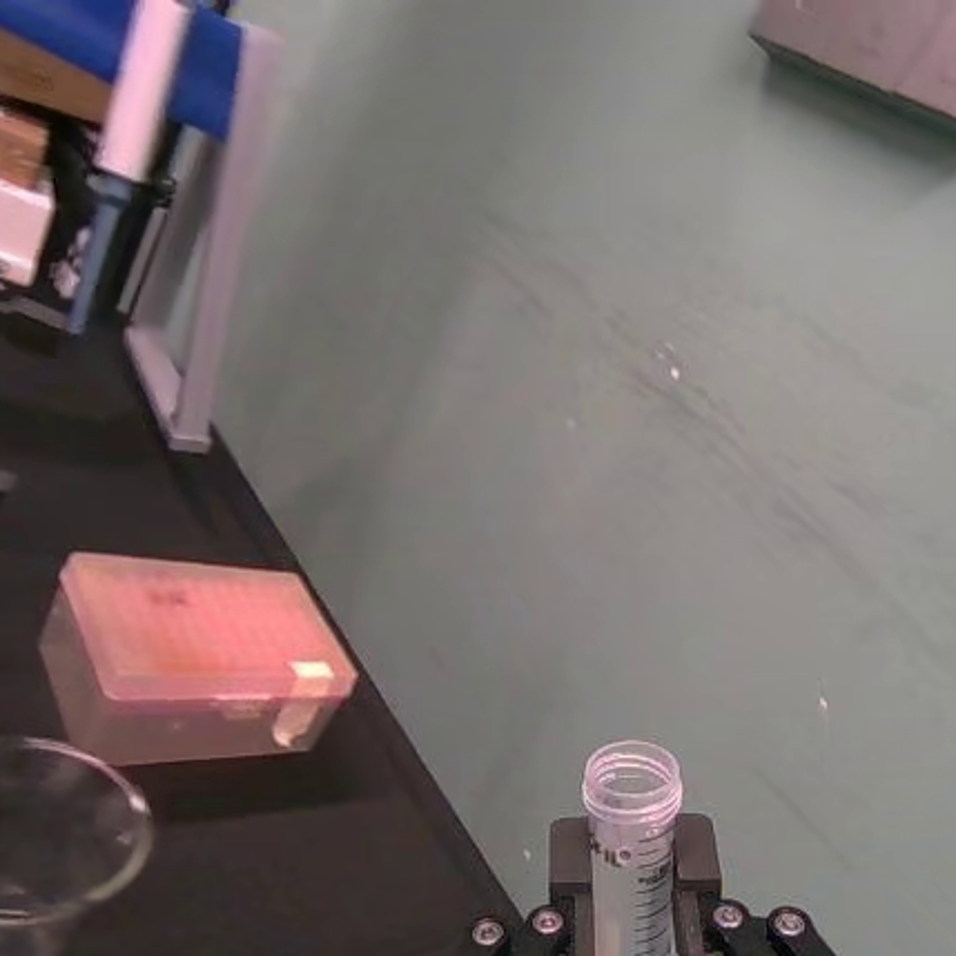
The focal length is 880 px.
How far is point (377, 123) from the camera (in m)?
1.161
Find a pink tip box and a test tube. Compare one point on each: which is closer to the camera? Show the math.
Pink tip box: pixel (177, 658), depth ≈ 37.4 cm
Test tube: pixel (631, 789), depth ≈ 15.3 cm
Comparison: 15.3 < 37.4
Closer: test tube
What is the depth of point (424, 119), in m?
1.099
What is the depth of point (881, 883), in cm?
67.1
